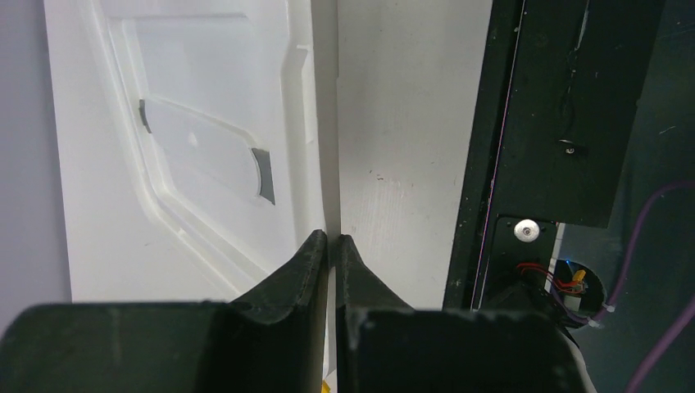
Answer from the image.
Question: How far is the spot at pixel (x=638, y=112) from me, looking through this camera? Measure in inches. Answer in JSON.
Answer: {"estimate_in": 15.3}

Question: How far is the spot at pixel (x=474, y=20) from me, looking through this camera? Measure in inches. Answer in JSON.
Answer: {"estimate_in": 16.4}

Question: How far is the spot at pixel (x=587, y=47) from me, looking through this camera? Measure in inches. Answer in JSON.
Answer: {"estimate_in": 15.3}

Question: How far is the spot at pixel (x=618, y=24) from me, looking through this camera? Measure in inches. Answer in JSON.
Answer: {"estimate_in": 14.8}

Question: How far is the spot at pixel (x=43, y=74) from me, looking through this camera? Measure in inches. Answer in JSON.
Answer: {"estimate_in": 23.5}

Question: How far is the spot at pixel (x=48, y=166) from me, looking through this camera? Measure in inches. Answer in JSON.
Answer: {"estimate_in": 24.7}

